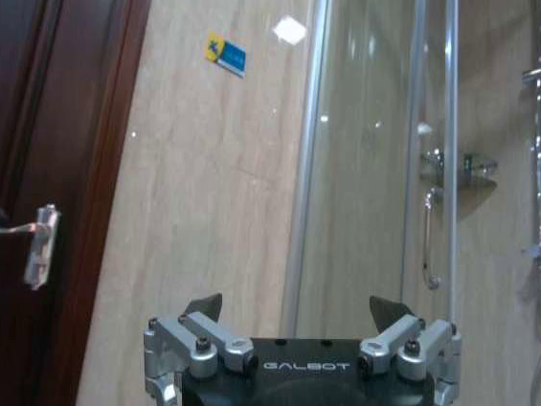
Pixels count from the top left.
Input: Depth check: is the spot at pixel (402, 144) in front of the spot at pixel (508, 79) from the camera's point of view?
Output: Yes
Input: The spot at pixel (225, 363) further away than the spot at pixel (405, 249)?
Output: No
Input: is the camera less than 30 centimeters away from the spot at pixel (43, 381)
Output: No
Input: The spot at pixel (284, 192) is how far from the camera?
Output: Around 97.9 centimeters
Input: Depth to the spot at pixel (474, 160), please.
Output: Around 134.4 centimeters
